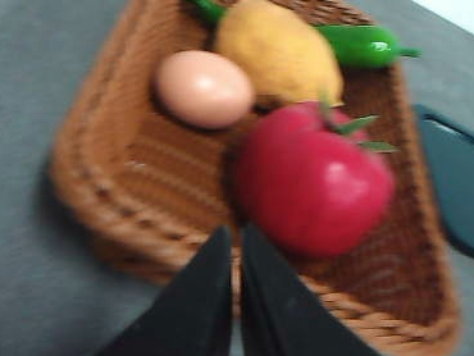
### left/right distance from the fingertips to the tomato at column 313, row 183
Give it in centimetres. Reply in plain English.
The arm's lateral step to align the jaws with the tomato at column 313, row 183 is 3.4 centimetres to the right.

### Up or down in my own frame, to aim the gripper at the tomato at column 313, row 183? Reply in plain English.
For pointing at the tomato at column 313, row 183, the required vertical shift in gripper coordinates is down.

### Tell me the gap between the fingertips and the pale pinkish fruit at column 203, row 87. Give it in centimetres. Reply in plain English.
From the end effector fingertips to the pale pinkish fruit at column 203, row 87 it is 20.7 centimetres.

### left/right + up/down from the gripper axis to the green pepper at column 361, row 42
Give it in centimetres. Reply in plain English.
To line the gripper up with the green pepper at column 361, row 42 in its own frame, it should move 8.9 centimetres to the right and 3.5 centimetres down.

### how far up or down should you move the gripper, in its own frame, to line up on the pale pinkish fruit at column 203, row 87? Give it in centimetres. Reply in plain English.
The gripper's vertical error to the pale pinkish fruit at column 203, row 87, expressed in its own frame, is 3.5 centimetres down.

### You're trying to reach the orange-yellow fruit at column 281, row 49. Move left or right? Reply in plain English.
With respect to the fingers, the orange-yellow fruit at column 281, row 49 is located on the right.

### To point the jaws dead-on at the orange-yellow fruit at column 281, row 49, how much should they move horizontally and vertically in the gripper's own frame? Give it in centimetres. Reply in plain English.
To center the orange-yellow fruit at column 281, row 49 on the tool axis, the gripper moves 2.7 centimetres to the right and 2.3 centimetres down.

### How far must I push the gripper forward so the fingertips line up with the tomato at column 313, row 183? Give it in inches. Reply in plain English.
Depth-wise, along the approach, the tomato at column 313, row 183 lies in front of the fingers by 5.2 inches.

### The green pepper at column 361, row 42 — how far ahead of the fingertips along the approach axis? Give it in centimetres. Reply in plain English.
In the gripper's forward direction, the gap from the tips to the green pepper at column 361, row 42 measures 30.2 centimetres.

